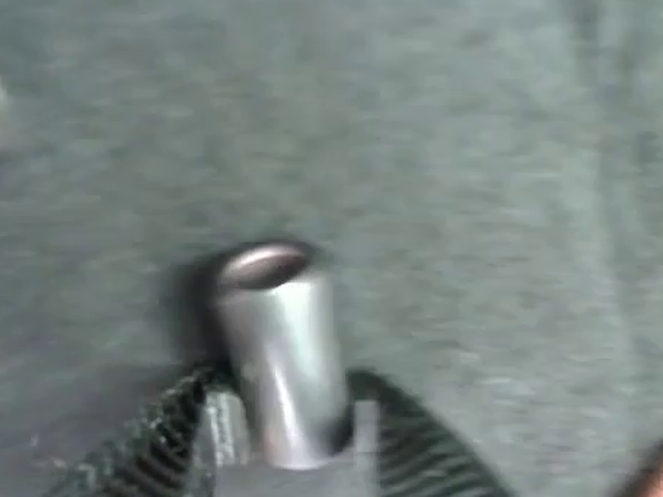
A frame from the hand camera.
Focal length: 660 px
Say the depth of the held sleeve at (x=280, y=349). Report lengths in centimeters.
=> 10.8
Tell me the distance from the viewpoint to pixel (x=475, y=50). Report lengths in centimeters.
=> 11.0
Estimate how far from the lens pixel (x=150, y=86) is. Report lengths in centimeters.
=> 10.8
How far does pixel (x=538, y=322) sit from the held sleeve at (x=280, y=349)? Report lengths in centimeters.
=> 5.2
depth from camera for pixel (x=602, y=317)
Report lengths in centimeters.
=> 13.0
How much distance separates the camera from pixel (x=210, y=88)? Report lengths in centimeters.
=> 10.9
